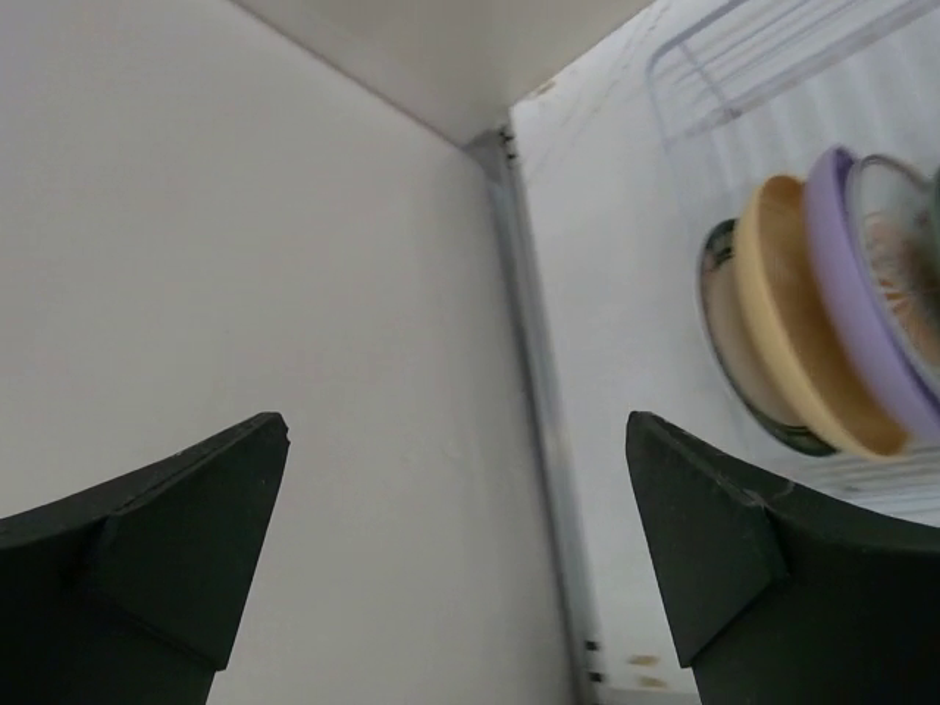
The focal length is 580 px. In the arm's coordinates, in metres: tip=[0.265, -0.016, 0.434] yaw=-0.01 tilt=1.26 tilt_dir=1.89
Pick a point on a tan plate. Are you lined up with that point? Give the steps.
Tan plate: at (798, 344)
Going straight down, the gripper lands at: (848, 469)
Offset right in the picture ≈ 0.024 m, after correcting for the viewing angle (in raw pixels, the point is left of the landing spot)
Offset up in the picture ≈ 0.059 m
Picture right, in the arm's axes = (cos(yaw), sin(yaw)) = (cos(-0.01), sin(-0.01)) = (1.000, -0.010)
Picture up, in the arm's axes = (-sin(yaw), cos(yaw)) = (0.010, 1.000)
Move = offset right · picture right + offset up · picture up = 0.024 · (1.000, -0.010) + 0.059 · (0.010, 1.000) = (0.025, 0.059) m
Goal = tip + move = (0.265, -0.016) + (0.025, 0.059) = (0.290, 0.043) m
Distance to move = √(0.025² + 0.059²) = 0.064 m
Lined up (within 0.02 m)? 0.064 ≥ 0.02, so no
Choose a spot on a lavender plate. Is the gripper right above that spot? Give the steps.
Lavender plate: at (846, 290)
Going straight down, the gripper lands at: (848, 469)
Offset right in the picture ≈ 0.052 m
Offset up in the picture ≈ 0.081 m
Picture right, in the arm's axes = (cos(yaw), sin(yaw)) = (cos(-0.01), sin(-0.01)) = (1.000, -0.010)
Picture up, in the arm's axes = (-sin(yaw), cos(yaw)) = (0.010, 1.000)
Move = offset right · picture right + offset up · picture up = 0.052 · (1.000, -0.010) + 0.081 · (0.010, 1.000) = (0.053, 0.080) m
Goal = tip + move = (0.265, -0.016) + (0.053, 0.080) = (0.318, 0.064) m
Distance to move = √(0.053² + 0.080²) = 0.096 m
Lined up (within 0.02 m)? 0.096 ≥ 0.02, so no
